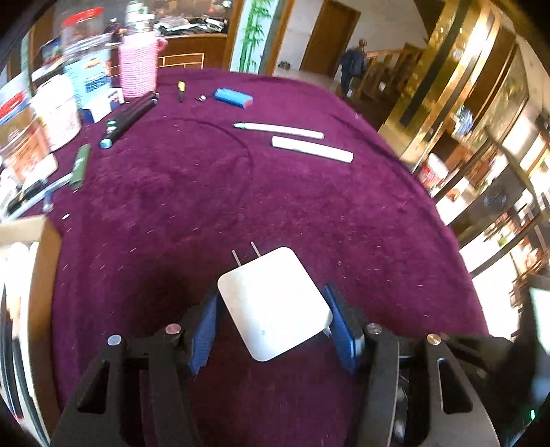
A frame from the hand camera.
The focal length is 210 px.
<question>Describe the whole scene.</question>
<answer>A robot gripper with dark arms and blue fingertips is over a table, with a white square object with two metal prongs between its fingers. Pens, containers and other small items sit around the edges of the table. Behind it are a wooden door, some shelving and a person in dark clothing.</answer>
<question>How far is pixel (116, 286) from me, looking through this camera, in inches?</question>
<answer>5.1</answer>
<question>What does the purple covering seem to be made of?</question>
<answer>It seems to be made of fabric.</answer>
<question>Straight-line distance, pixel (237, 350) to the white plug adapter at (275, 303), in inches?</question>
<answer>2.5</answer>
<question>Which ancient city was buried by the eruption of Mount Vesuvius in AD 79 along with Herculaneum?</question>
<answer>Pompeii was buried by that eruption along with Herculaneum.</answer>
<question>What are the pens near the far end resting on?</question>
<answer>A table with a purple cloth</answer>
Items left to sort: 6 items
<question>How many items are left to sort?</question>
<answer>There are 6 items left to sort.</answer>
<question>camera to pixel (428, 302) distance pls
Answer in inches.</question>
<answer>7.5</answer>
